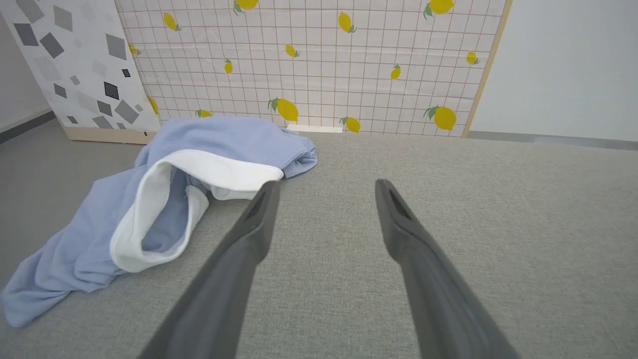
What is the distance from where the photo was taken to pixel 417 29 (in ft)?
2.438

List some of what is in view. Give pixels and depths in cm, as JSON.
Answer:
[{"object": "garment", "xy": [100, 234], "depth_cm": 20.8}]

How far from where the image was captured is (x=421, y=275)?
2.58 inches

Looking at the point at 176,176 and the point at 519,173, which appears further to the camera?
the point at 519,173

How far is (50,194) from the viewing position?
850mm

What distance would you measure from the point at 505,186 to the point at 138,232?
0.383m

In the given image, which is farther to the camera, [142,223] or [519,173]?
[519,173]

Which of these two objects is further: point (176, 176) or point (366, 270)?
point (176, 176)

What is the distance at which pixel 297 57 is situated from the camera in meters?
0.828

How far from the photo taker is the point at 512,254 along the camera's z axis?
21.5 cm

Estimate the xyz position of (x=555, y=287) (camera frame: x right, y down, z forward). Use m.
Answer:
(0.195, 0.098, 0.189)

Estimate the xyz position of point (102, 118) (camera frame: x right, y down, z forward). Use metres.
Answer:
(-0.983, -0.230, 1.067)

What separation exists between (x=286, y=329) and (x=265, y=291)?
0.034 metres

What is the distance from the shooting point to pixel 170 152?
23.7 centimetres

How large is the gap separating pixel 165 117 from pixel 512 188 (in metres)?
1.166

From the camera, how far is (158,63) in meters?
0.892

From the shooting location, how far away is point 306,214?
10.18 inches

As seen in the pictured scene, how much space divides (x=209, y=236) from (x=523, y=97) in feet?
4.184
